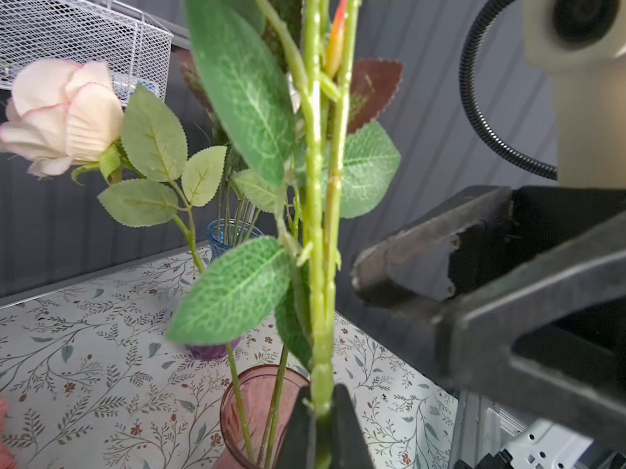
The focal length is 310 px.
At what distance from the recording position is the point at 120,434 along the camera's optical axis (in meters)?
0.422

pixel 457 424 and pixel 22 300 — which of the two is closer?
pixel 22 300

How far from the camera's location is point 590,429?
0.076 m

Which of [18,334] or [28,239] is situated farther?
[28,239]

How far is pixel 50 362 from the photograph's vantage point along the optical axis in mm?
470

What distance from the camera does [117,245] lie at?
0.686 m

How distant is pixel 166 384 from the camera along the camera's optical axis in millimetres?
499

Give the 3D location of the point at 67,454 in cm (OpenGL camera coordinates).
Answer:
(-29.6, -24.7, -38.9)

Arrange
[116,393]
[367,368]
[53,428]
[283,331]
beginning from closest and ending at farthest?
[283,331]
[53,428]
[116,393]
[367,368]

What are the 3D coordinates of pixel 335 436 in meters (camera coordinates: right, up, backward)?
(0.005, -0.044, -0.074)

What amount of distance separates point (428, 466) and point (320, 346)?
0.595 m

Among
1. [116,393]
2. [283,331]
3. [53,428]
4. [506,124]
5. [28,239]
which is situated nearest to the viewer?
[283,331]

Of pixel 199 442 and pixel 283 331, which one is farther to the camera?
pixel 199 442

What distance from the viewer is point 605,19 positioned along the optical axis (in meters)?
0.092

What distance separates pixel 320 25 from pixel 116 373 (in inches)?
22.52

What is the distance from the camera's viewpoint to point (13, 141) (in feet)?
0.602

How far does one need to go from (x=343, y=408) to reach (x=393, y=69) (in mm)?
86

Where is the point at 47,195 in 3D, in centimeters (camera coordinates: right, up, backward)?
(-44.6, 6.2, -53.2)

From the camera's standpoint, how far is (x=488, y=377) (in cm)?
7.1

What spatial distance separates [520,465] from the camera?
39.6cm

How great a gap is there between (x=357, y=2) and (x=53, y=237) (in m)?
0.701

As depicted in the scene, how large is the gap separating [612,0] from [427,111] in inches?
24.42

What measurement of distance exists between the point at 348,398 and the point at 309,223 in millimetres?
47
